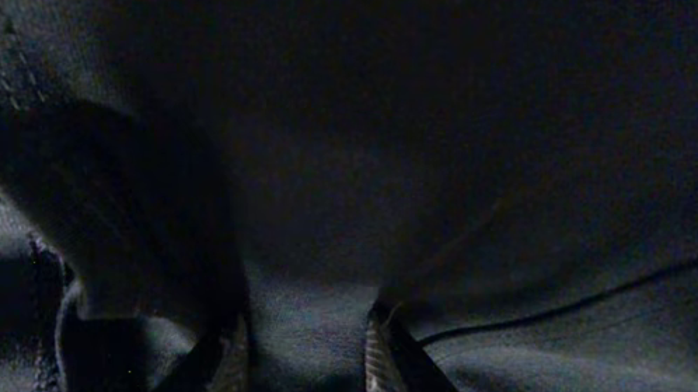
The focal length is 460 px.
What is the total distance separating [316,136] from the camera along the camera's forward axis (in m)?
0.08

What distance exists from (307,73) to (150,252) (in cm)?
4.9

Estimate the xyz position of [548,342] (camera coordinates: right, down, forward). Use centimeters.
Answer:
(4.4, 3.2, 10.6)

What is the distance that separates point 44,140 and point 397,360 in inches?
2.82

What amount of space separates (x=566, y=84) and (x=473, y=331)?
54mm

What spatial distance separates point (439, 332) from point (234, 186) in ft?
0.17

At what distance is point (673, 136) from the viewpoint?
8.4 cm

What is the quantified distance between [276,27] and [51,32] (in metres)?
0.04

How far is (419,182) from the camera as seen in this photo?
8.6cm

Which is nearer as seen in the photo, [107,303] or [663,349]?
[107,303]

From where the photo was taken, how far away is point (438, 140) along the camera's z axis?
3.26 inches

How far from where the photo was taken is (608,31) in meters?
0.07

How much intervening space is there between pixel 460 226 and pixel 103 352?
0.08 meters

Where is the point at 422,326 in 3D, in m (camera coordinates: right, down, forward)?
(0.015, 0.028, 0.100)

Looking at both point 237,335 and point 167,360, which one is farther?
point 167,360

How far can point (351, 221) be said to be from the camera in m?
0.09

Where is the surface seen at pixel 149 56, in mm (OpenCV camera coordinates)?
(-33, -23, 71)

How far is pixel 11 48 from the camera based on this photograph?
6.9cm

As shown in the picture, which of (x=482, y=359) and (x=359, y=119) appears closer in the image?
(x=359, y=119)

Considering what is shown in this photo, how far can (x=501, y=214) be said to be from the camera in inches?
3.60

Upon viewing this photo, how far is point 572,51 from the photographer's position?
0.245 feet
